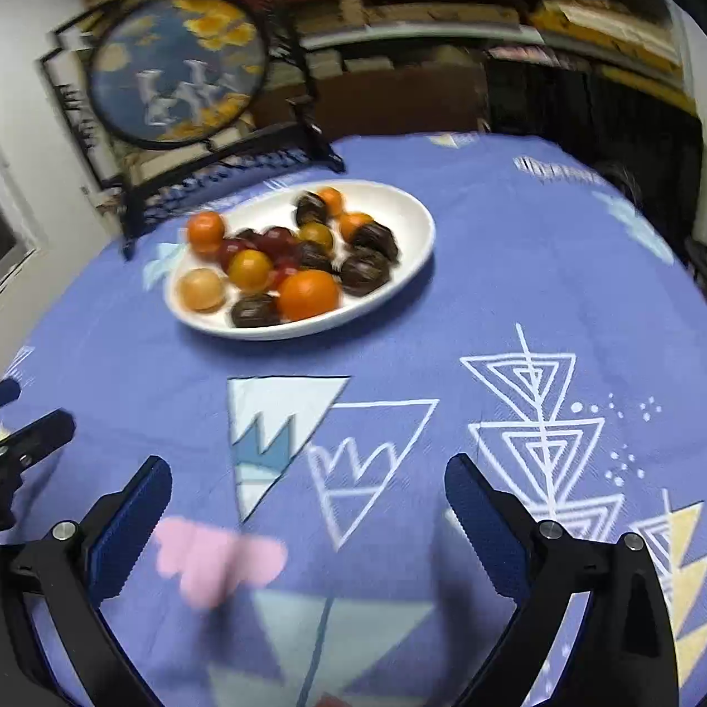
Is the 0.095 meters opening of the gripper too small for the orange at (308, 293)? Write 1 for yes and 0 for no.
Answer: 0
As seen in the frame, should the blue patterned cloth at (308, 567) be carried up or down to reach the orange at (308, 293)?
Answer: up
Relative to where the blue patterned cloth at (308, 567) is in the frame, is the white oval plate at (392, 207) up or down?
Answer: up
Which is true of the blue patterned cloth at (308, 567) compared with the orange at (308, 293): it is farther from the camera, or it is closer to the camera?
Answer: closer
